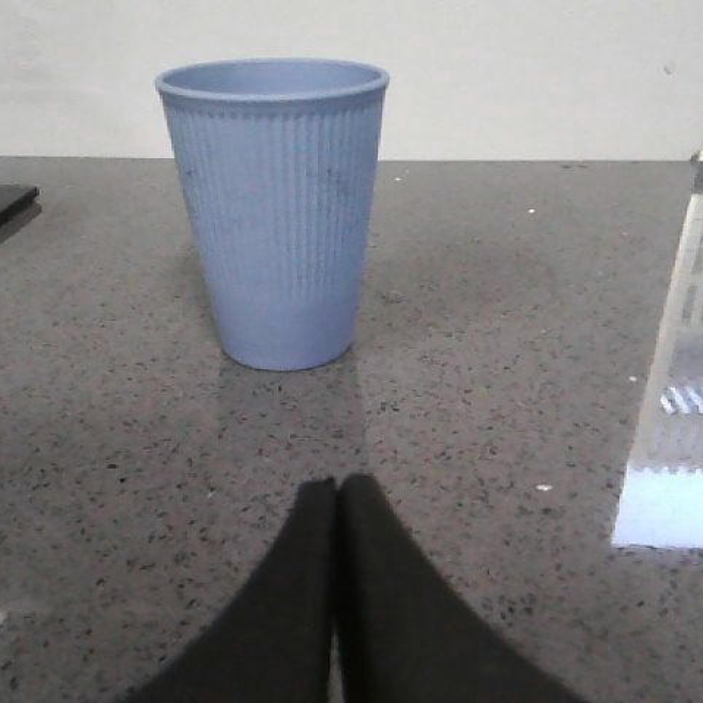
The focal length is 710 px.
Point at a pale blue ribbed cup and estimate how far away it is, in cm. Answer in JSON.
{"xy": [274, 135], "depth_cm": 22.6}
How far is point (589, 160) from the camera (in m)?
0.550
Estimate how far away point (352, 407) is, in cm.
26.1
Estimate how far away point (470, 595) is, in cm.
18.6
